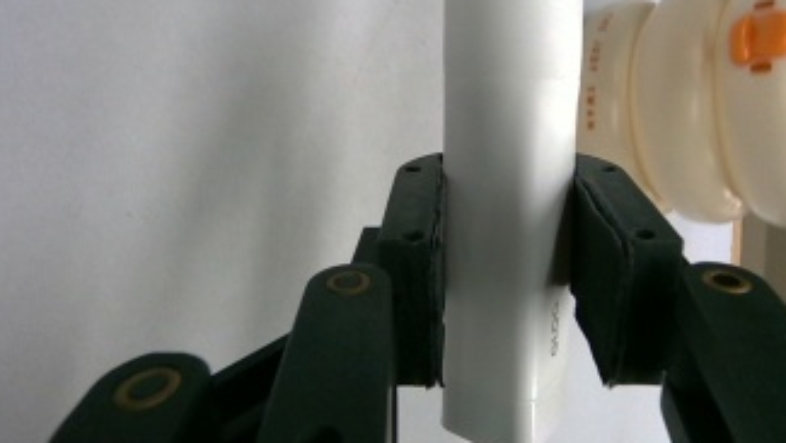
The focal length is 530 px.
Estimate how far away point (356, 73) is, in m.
0.156
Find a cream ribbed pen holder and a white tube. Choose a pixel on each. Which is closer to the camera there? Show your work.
Cream ribbed pen holder: pixel (734, 105), depth ≈ 17.6 cm
White tube: pixel (511, 93), depth ≈ 7.5 cm
Depths: 7.5 < 17.6
Closer: white tube
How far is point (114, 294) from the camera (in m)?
0.110
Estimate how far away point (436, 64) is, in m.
0.179
